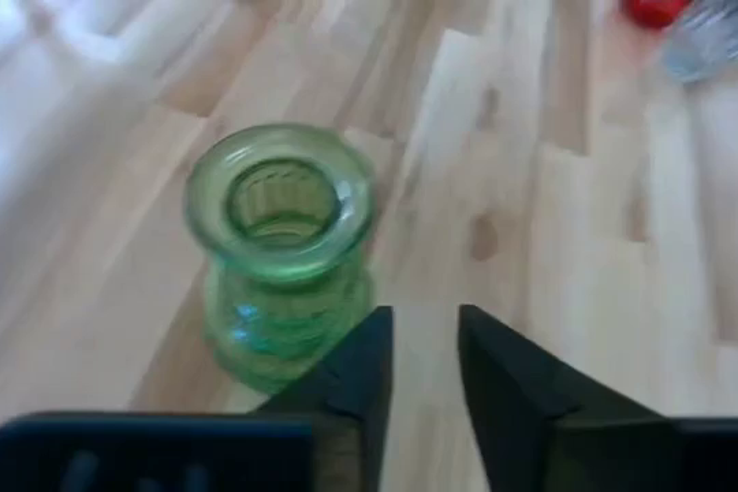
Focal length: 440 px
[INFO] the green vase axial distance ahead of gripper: 0.028 m
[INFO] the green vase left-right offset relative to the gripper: left by 0.041 m
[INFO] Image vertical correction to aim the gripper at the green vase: up
